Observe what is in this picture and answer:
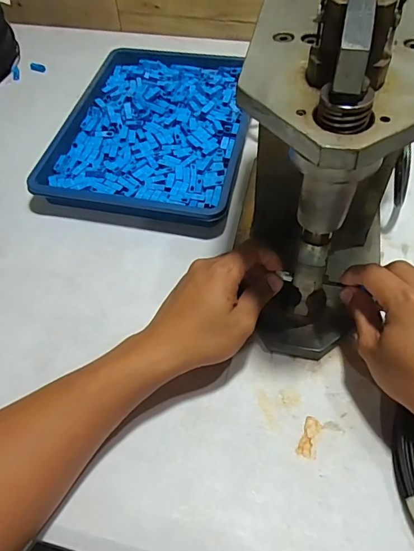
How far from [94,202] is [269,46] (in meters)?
0.287

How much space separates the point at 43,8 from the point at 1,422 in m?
0.881

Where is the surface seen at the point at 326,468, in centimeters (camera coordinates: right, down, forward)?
(9.6, 15.4, 34.2)

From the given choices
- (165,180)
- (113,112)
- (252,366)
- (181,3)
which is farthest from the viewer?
(181,3)

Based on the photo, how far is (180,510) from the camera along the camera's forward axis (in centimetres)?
32.5

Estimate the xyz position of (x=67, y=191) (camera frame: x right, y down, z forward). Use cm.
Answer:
(-16.6, -10.0, 51.0)

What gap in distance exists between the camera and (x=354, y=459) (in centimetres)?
34.5

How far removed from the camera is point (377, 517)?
0.318 metres

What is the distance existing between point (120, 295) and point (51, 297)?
7.2 cm

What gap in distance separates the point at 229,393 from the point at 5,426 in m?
0.181

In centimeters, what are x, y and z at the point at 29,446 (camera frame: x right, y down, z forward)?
(-12.4, 11.9, 29.7)

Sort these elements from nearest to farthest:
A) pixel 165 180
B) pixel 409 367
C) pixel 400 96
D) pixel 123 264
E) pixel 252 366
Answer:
1. pixel 400 96
2. pixel 409 367
3. pixel 252 366
4. pixel 123 264
5. pixel 165 180

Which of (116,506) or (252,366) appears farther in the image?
(252,366)

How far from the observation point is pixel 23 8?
88.3 centimetres

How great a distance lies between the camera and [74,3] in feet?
2.774

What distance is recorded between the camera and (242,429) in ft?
1.185

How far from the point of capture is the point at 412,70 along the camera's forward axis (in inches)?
10.73

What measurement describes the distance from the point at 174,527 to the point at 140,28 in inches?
35.58

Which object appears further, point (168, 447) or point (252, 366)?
point (252, 366)

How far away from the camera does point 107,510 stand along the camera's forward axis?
12.75 inches

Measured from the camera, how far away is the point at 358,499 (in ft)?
1.074

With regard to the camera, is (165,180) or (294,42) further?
(165,180)

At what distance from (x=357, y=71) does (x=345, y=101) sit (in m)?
0.016
